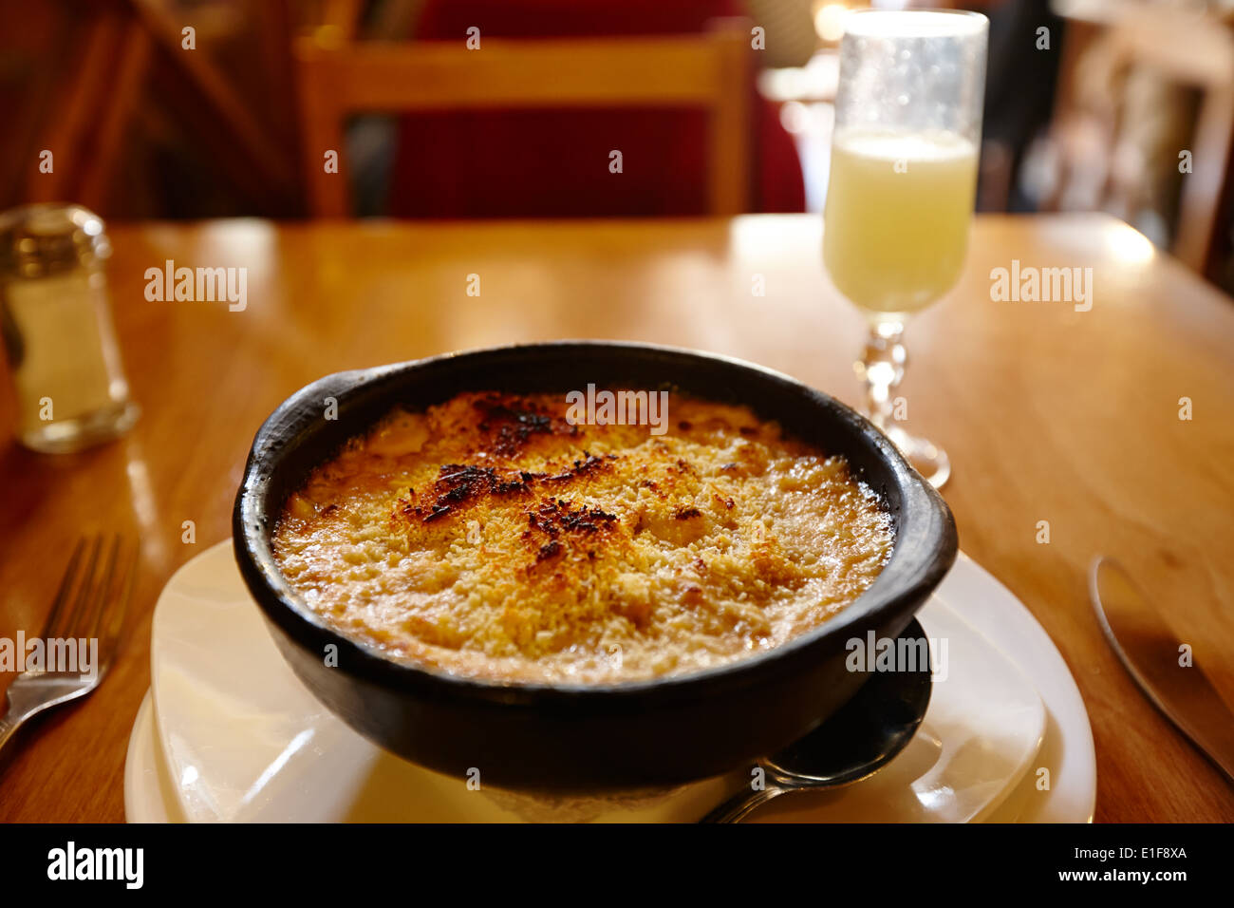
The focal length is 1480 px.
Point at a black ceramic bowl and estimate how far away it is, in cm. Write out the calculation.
Position in the image: (584, 711)
Edge pixels: (243, 568), (914, 608)
Size in the image = sqrt((914 - 243)^2 + (608 - 568)^2) = 672 px
Actual size: about 14.4 cm
Distance from the camera = focal length * actual size / size in the image = 1480 * 14.4 / 672 = 31.7 cm
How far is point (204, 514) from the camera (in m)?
0.491
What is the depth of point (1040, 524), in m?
0.483
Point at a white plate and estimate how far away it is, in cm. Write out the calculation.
Position in the image: (333, 772)
Edge pixels: (134, 735), (1089, 735)
Size in the image = 1089 - 134 = 955 px
Actual size: about 23.1 cm
Distance from the camera = focal length * actual size / size in the image = 1480 * 23.1 / 955 = 35.8 cm
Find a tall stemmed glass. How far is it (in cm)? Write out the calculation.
Position in the image: (905, 184)
Edge pixels: (905, 455), (912, 10)
Size in the image = sqrt((912 - 905)^2 + (455 - 10)^2) = 445 px
Actual size: about 16.6 cm
Distance from the camera = focal length * actual size / size in the image = 1480 * 16.6 / 445 = 55.2 cm
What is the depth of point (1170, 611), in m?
0.434
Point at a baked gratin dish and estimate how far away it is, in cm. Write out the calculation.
Position in the image: (578, 540)
Edge pixels: (271, 540), (893, 540)
Size in the image = 893 - 271 = 622 px
Actual size: about 15.6 cm
Distance from the camera = focal length * actual size / size in the image = 1480 * 15.6 / 622 = 37.1 cm
